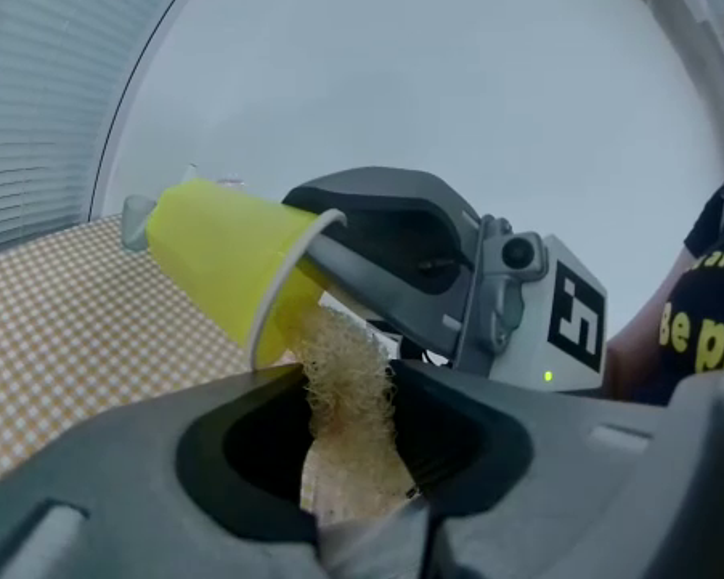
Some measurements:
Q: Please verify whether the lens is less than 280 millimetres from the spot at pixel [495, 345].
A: yes
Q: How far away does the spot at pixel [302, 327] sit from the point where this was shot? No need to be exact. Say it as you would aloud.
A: one hundred three millimetres
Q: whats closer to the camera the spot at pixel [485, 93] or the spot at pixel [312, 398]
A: the spot at pixel [312, 398]
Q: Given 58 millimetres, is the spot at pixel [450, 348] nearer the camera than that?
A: no
